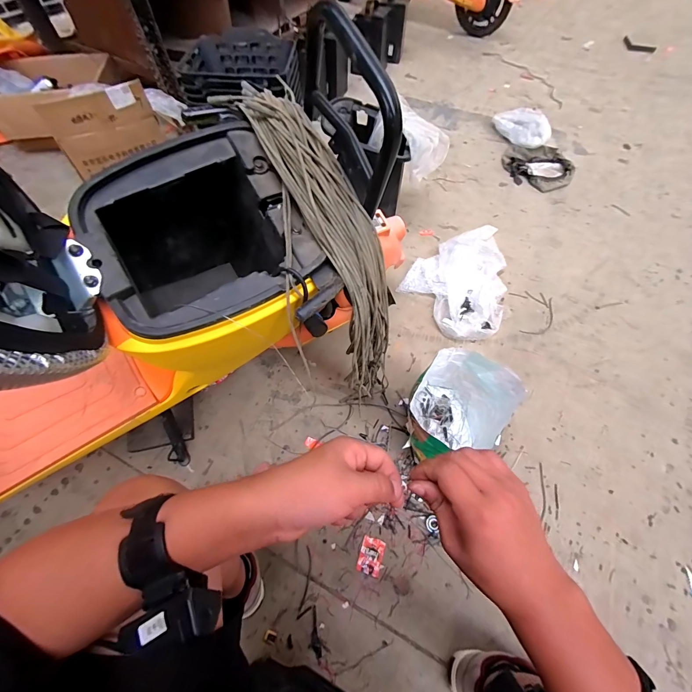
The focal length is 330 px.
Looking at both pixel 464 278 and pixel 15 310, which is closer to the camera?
pixel 15 310

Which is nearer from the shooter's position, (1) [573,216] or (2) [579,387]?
(2) [579,387]

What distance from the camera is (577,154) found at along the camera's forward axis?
158.1cm

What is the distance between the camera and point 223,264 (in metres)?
0.704

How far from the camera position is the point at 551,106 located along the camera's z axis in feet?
5.904

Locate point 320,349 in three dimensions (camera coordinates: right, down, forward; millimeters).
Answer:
(-79, 10, 1042)

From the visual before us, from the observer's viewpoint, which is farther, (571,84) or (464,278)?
(571,84)

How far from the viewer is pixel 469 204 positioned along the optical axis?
1349 mm

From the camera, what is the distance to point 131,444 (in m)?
0.818

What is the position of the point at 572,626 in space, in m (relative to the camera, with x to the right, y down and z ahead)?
(0.160, 0.199, 0.235)

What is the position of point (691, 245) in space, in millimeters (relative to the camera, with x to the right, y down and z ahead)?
(1306, -381, 1254)

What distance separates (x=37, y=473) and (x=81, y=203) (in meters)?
0.522

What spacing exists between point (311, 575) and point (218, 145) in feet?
2.713

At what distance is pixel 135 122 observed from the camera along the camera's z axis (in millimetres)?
1212

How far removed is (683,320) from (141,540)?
155.5cm

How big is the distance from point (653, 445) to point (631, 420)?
0.240 ft

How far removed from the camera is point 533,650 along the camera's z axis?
0.237m

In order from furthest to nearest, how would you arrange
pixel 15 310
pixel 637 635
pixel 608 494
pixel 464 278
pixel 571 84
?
1. pixel 571 84
2. pixel 464 278
3. pixel 608 494
4. pixel 637 635
5. pixel 15 310

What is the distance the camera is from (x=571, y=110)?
176.7 centimetres

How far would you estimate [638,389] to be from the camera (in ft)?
3.131

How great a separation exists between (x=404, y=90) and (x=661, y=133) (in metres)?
1.276

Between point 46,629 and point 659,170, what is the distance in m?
2.264

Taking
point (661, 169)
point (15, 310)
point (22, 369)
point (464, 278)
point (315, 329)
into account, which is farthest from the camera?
point (661, 169)
